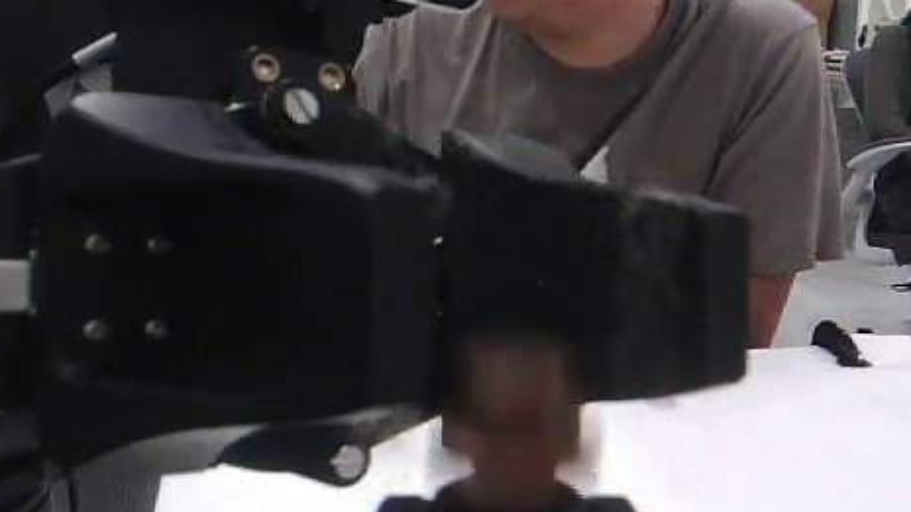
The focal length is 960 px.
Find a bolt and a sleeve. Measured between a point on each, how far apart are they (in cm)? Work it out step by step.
Bolt: pixel (299, 102), depth: about 17.7 cm
Sleeve: pixel (778, 171), depth: about 69.8 cm
Gap in the image plane: about 24.1 cm
Depth gap = 69.8 - 17.7 = 52.1 cm
Distance = sqrt(gap in the image plane^2 + depth gap^2) = sqrt(24.1^2 + 52.1^2) = 57.4 cm
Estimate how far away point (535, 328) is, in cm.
10.7
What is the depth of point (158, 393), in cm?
12.9
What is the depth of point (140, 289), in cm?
14.2
